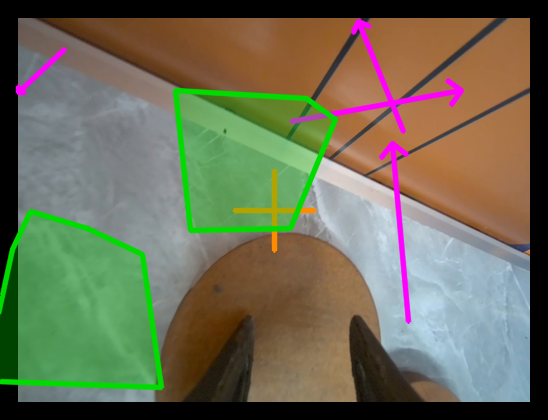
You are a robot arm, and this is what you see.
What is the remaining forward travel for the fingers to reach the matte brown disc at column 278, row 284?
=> 2.0 cm in the pointing direction.
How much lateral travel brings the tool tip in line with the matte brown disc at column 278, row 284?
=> From here, 1.1 cm left.
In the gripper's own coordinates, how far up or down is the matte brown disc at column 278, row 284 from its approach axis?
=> That's 0.5 cm up, gripper frame.
